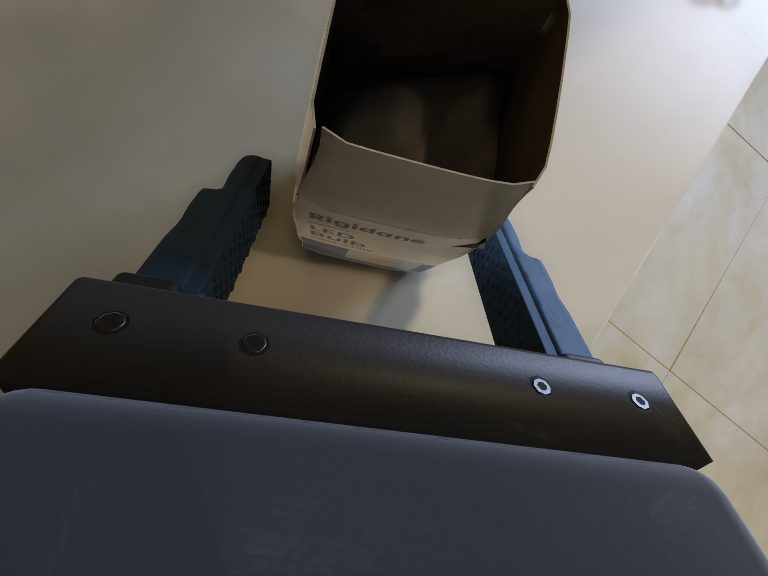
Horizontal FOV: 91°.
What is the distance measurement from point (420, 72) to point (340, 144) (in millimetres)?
76

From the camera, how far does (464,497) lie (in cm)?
4.9

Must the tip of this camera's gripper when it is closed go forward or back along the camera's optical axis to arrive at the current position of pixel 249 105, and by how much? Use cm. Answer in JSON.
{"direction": "forward", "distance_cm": 3.8}

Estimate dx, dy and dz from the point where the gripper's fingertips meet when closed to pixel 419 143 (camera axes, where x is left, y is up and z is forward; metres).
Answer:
(-0.015, 0.017, -0.022)

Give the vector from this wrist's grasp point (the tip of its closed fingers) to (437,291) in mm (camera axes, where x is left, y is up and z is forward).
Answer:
(-31, -34, 50)

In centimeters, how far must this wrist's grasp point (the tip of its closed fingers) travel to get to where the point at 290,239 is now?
5.9

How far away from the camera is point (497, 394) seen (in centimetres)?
6.4

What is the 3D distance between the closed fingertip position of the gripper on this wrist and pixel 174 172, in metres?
0.105

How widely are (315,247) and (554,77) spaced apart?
0.377 feet

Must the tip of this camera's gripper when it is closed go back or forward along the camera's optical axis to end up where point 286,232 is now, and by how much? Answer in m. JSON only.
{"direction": "forward", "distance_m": 0.038}

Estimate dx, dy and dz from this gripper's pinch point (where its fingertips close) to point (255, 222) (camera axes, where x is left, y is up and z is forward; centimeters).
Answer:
(4.1, -1.0, -2.2)

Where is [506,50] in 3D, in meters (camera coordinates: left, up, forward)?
(-0.036, 0.069, 0.110)

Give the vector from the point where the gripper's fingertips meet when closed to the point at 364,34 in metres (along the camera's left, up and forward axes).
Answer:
(0.003, 0.047, -0.033)

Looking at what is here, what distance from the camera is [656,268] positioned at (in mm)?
1167

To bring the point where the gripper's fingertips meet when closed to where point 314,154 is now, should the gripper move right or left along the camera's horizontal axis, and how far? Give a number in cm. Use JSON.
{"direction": "left", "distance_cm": 2.2}

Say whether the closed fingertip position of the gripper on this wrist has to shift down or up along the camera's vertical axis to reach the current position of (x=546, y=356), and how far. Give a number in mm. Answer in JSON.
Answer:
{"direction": "down", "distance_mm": 46}

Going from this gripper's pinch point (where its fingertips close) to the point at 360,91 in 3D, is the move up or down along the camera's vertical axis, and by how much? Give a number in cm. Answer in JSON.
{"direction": "up", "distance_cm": 3.7}

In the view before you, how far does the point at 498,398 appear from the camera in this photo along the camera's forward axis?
63 millimetres

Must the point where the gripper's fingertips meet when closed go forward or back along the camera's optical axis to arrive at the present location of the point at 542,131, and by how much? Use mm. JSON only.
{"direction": "back", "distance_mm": 63}

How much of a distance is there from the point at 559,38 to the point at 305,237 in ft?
0.335
